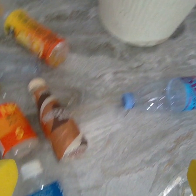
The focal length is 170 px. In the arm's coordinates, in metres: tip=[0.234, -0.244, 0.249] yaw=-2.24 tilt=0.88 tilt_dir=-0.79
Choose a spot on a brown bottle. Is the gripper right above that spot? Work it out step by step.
Brown bottle: pixel (58, 126)
Spot straight below the gripper: (83, 178)
Offset right in the picture ≈ -0.046 m
Offset up in the picture ≈ 0.074 m
Picture right, in the arm's axes = (cos(yaw), sin(yaw)) = (cos(-2.24), sin(-2.24)) = (-0.620, -0.784)
Picture up, in the arm's axes = (-sin(yaw), cos(yaw)) = (0.784, -0.620)
Move = offset right × picture right + offset up × picture up = -0.046 × (-0.620, -0.784) + 0.074 × (0.784, -0.620) = (0.087, -0.010) m
Goal = tip + move = (0.234, -0.244) + (0.087, -0.010) = (0.321, -0.254) m
Length of the move = √(0.087² + (-0.010)²) = 0.088 m
Lined up (within 0.02 m)? 0.088 ≥ 0.02, so no
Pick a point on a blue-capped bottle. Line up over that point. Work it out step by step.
Blue-capped bottle: pixel (176, 95)
Spot straight below the gripper: (83, 178)
Offset right in the picture ≈ 0.173 m
Offset up in the picture ≈ 0.150 m
Picture right, in the arm's axes = (cos(yaw), sin(yaw)) = (cos(-2.24), sin(-2.24)) = (-0.620, -0.784)
Picture up, in the arm's axes = (-sin(yaw), cos(yaw)) = (0.784, -0.620)
Move = offset right × picture right + offset up × picture up = 0.173 × (-0.620, -0.784) + 0.150 × (0.784, -0.620) = (0.010, -0.229) m
Goal = tip + move = (0.234, -0.244) + (0.010, -0.229) = (0.244, -0.473) m
Length of the move = √(0.010² + (-0.229)²) = 0.229 m
Lined up before moving (within 0.02 m)? 0.229 ≥ 0.02, so no
